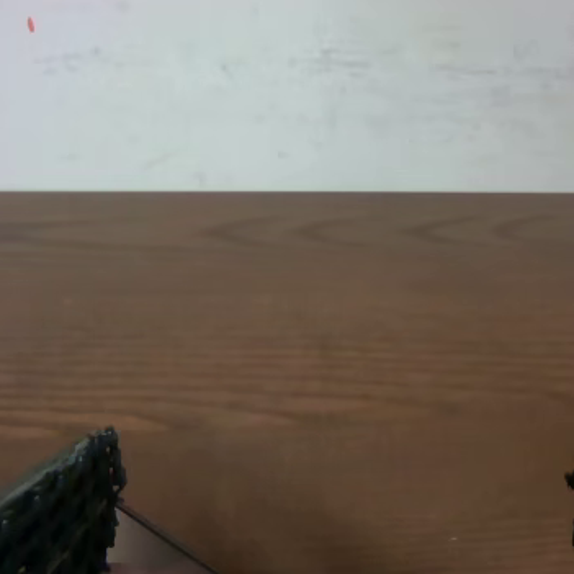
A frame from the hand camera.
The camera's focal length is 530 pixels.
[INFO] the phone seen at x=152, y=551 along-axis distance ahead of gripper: 9.6 cm
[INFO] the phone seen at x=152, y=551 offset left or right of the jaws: Left 9.8 cm
